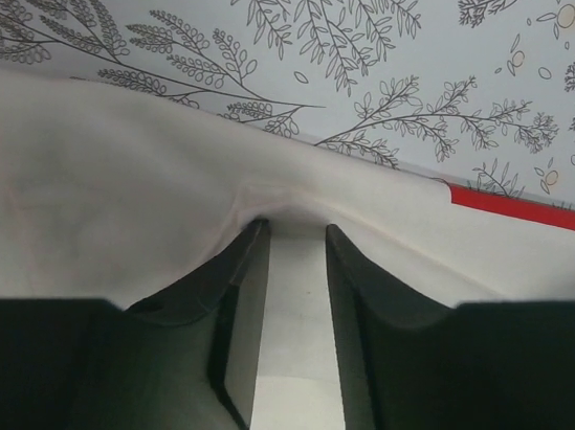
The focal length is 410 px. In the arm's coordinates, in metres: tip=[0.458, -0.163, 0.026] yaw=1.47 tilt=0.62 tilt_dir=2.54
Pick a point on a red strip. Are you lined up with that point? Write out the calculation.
Red strip: at (511, 207)
Where the gripper would land, going straight down: (290, 228)
Offset right in the picture ≈ 0.104 m
Offset up in the picture ≈ -0.006 m (measured parallel to the ground, though from here the point appears above the landing spot)
Picture right, in the arm's axes = (cos(yaw), sin(yaw)) = (cos(1.47), sin(1.47)) = (0.101, 0.995)
Picture up, in the arm's axes = (-sin(yaw), cos(yaw)) = (-0.995, 0.101)
Move = offset right × picture right + offset up × picture up = 0.104 × (0.101, 0.995) + (-0.006) × (-0.995, 0.101) = (0.016, 0.103) m
Target = tip + move = (0.458, -0.163) + (0.016, 0.103) = (0.474, -0.060) m
Distance to move = √(0.016² + 0.103²) = 0.104 m
Lined up (within 0.02 m)? 0.104 ≥ 0.02, so no
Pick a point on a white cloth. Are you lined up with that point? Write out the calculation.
White cloth: at (107, 188)
Where the gripper would land, going straight down: (290, 228)
Offset right in the picture ≈ -0.059 m
Offset up in the picture ≈ 0.021 m
Picture right, in the arm's axes = (cos(yaw), sin(yaw)) = (cos(1.47), sin(1.47)) = (0.101, 0.995)
Picture up, in the arm's axes = (-sin(yaw), cos(yaw)) = (-0.995, 0.101)
Move = offset right × picture right + offset up × picture up = -0.059 × (0.101, 0.995) + 0.021 × (-0.995, 0.101) = (-0.027, -0.057) m
Target = tip + move = (0.458, -0.163) + (-0.027, -0.057) = (0.431, -0.220) m
Distance to move = √((-0.027)² + (-0.057)²) = 0.063 m
Lined up (within 0.02 m)? 0.063 ≥ 0.02, so no
